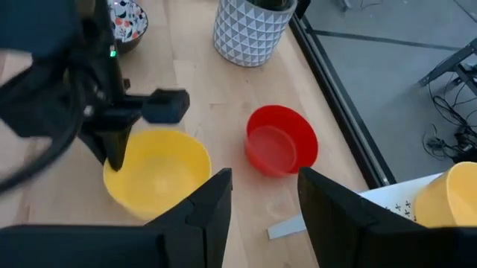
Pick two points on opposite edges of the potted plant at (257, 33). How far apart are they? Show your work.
Real span ≈ 12.6 cm
Endpoints: (214, 33), (282, 33)
Span in pixels = 282 − 214 = 68 px
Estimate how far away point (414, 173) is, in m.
1.701
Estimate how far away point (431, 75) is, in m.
2.263
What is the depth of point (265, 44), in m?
0.436
